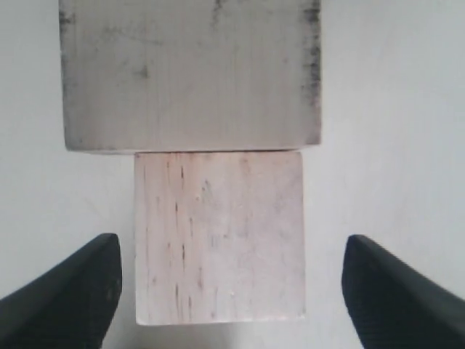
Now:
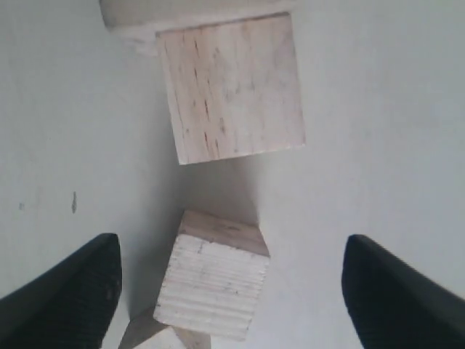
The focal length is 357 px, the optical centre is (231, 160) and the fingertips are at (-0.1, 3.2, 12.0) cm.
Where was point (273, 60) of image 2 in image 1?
[275, 205]
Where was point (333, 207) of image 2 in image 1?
out of view
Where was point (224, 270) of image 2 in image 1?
out of view
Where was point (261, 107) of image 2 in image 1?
[254, 260]
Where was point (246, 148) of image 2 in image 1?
[228, 313]
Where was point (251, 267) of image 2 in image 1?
out of view
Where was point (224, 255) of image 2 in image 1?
out of view
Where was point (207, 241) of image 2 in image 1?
out of view
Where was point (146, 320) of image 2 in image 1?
out of view
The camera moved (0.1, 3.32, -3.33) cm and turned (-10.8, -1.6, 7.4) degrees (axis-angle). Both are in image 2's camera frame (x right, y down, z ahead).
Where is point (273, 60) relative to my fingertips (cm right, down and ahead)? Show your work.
Same point in image 1: (275, 205)
Lens distortion: small
Without the rotation = (275, 205) rotated by (10.8, 1.6, -7.4) degrees = (286, 131)
Parallax in y = 131 − 60 = 71 px
Pixels from centre = 131 − 160 = -29 px
Depth = (focal length × move down − pixels from centre × move ahead) / parallax = (357 × 3.32 − (-29) × (-3.33)) / 71 = (1185.24 − 96.57) / 71 = 1088.67 / 71 = 15.3 cm
Right of the camera = (x − centre x) × depth / focal length = (273 − 231) × 15.3 / 357 = 1.8 cm
Down from the camera = (y − centre y) × depth / focal length = (60 − 160) × 15.3 / 357 = -4.3 cm
Offset = (right, down, depth) − fingertips = (1.8, -4.3, 15.3) − (-0.1, 3.2, 12.0) = (1.9, -7.5, 3.3) cm
Between the fingers? no
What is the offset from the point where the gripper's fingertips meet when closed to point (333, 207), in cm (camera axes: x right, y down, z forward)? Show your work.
Same point in image 1: out of view, so can't triangulate
Depth by eye ≈ 23.4 cm
Right of the camera = (x − centre x) × depth / focal length = (333 − 231) × 23.4 / 357 = 6.7 cm
Down from the camera = (y − centre y) × depth / focal length = (207 − 160) × 23.4 / 357 = 3.1 cm
Offset = (right, down, depth) − fingertips = (6.7, 3.1, 23.4) − (-0.1, 3.2, 12.0) = (6.8, -0.1, 11.4) cm
Between the fingers? no
